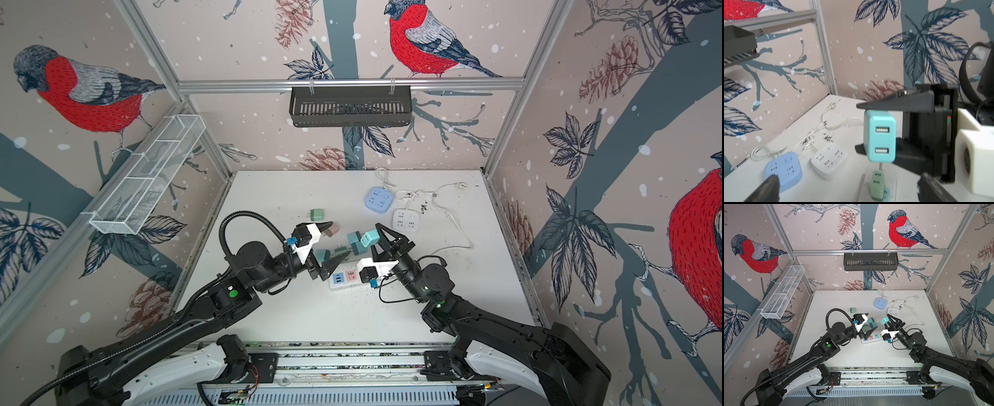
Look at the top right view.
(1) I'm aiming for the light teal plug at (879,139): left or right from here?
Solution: right
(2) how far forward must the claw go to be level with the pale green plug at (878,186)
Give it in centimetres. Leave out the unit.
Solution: 16.0
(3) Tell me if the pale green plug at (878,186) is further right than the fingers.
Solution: Yep.
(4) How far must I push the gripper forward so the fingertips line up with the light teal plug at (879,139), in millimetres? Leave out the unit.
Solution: 50
